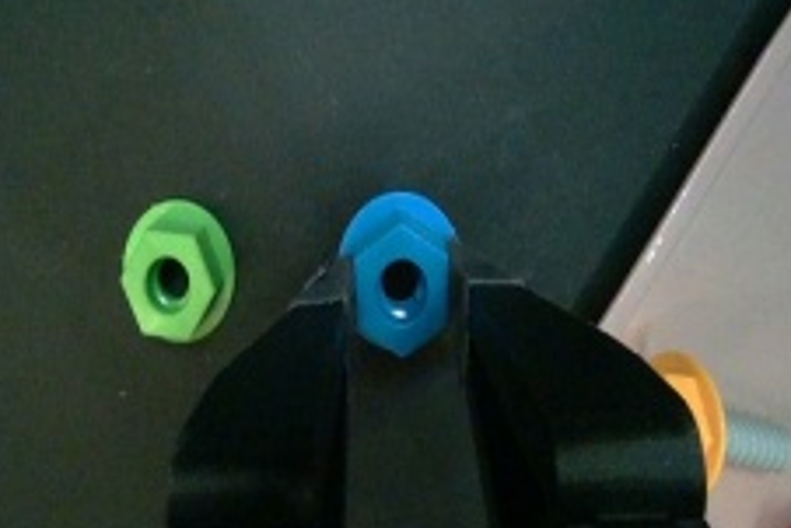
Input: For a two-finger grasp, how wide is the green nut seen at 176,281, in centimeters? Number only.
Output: 3.1
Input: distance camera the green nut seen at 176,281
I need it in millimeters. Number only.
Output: 170
